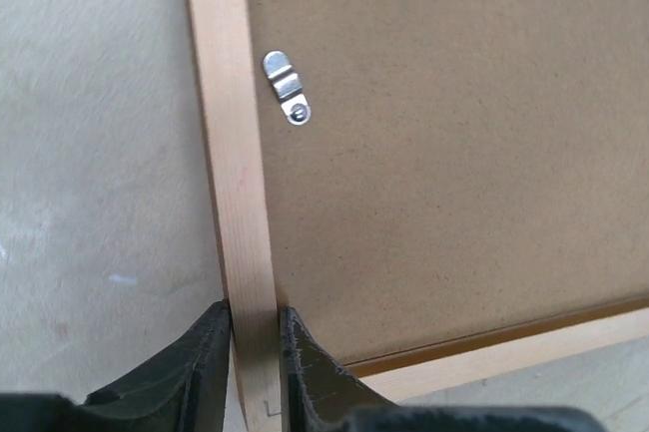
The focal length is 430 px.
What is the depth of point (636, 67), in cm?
15.6
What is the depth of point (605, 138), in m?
0.16
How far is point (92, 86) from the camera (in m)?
0.12
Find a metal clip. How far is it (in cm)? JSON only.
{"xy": [285, 80], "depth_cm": 12.8}
